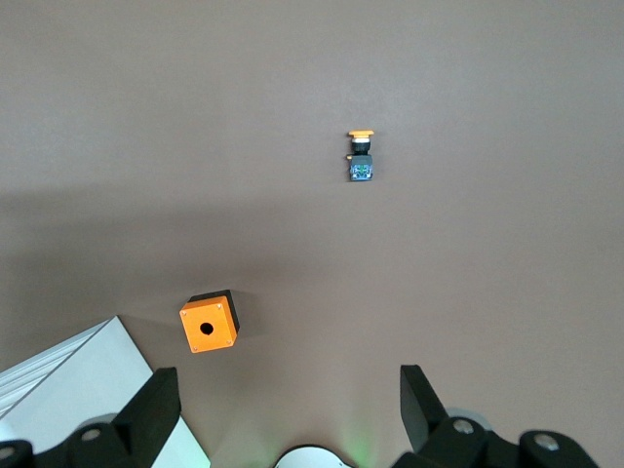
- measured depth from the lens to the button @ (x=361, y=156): 584 millimeters.
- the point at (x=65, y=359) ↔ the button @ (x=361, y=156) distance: 516 millimeters.
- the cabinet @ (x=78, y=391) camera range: 509 millimeters.
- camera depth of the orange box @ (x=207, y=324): 621 millimeters.
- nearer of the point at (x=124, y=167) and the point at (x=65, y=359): The point at (x=65, y=359).
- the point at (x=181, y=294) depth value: 662 millimeters.
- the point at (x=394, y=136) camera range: 601 millimeters.
